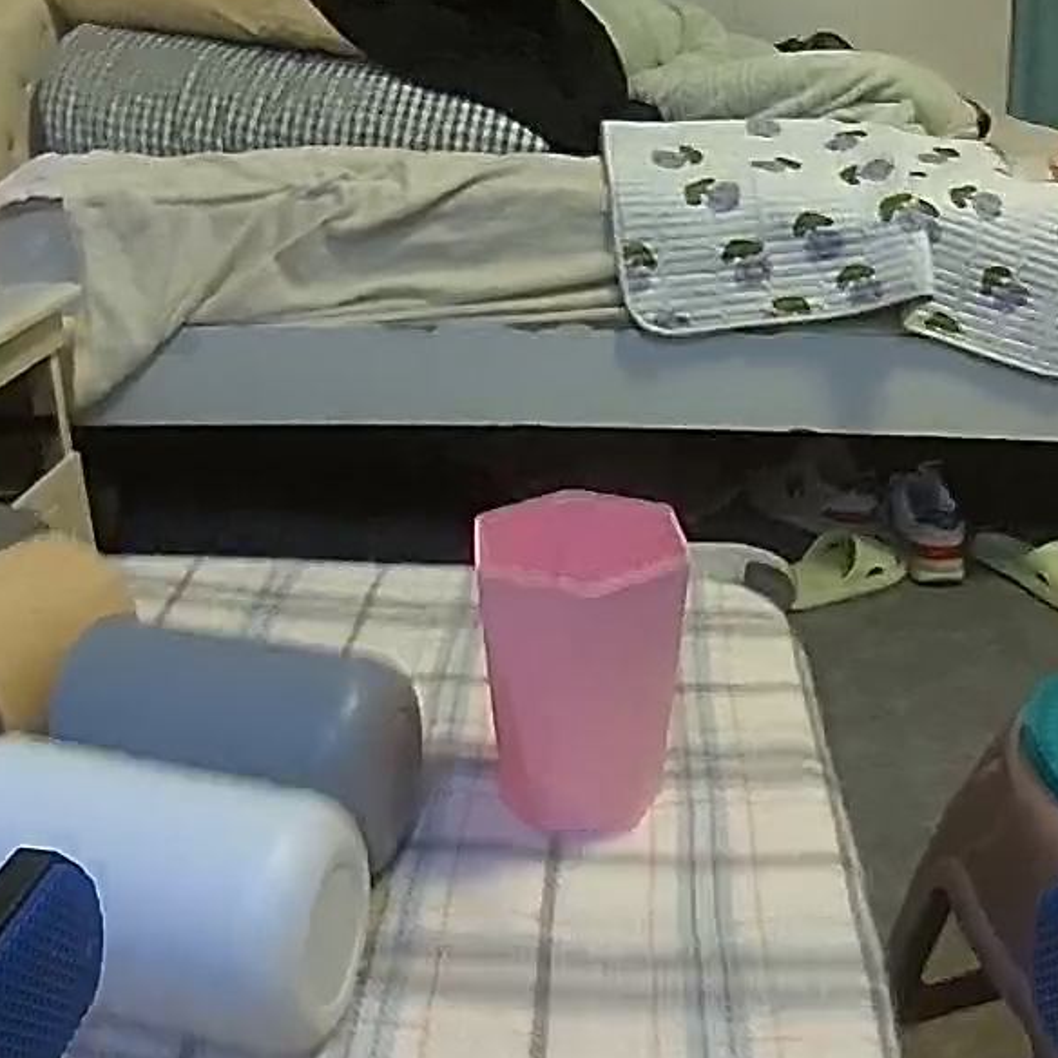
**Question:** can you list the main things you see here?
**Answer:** pink cup, bottle-like containers, checked cloth, bed, bedding, shoes, stool

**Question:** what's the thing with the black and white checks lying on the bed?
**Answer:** it looks like a pillow or some folded bedding.

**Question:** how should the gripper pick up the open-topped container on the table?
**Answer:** gently by the sides, without squashing it

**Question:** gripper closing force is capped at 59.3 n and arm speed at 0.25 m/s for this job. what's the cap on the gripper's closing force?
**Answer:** the closing force is capped at 59.3 n.

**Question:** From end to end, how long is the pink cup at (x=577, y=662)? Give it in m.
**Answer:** 0.110 meters

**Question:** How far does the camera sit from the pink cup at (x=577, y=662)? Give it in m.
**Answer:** 0.319 meters

